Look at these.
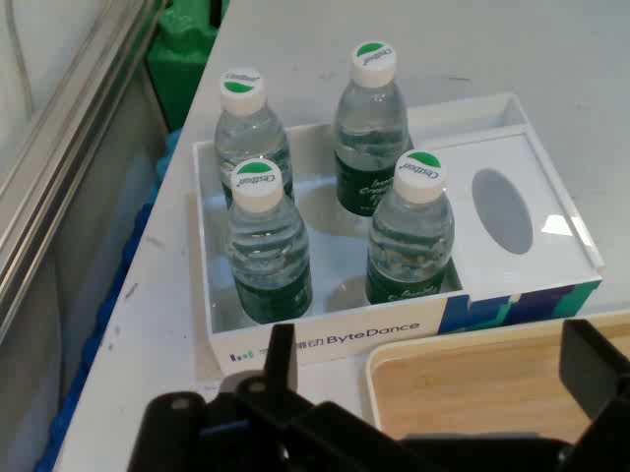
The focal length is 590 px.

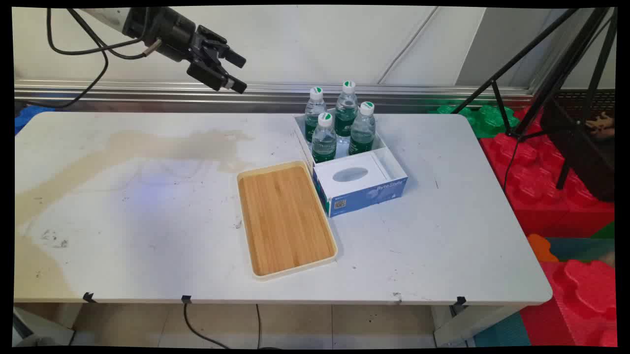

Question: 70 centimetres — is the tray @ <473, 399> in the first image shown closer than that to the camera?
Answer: yes

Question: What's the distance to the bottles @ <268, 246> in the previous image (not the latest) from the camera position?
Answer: approximately 39.2 centimetres

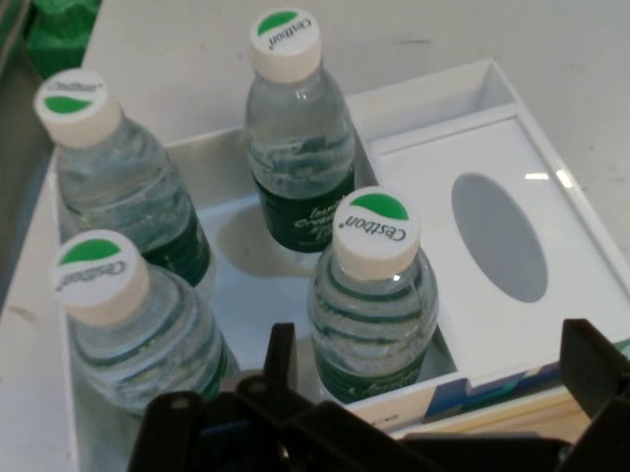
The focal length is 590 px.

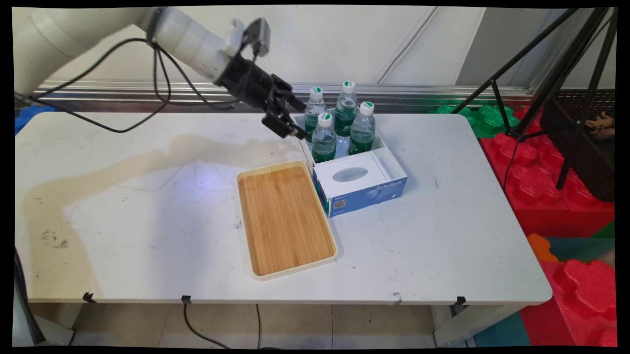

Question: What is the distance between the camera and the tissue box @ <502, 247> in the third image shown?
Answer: approximately 33.4 centimetres

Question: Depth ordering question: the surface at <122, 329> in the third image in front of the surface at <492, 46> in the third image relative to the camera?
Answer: yes

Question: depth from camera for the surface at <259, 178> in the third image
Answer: approximately 33.2 centimetres

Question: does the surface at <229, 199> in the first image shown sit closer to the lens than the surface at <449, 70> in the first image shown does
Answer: yes

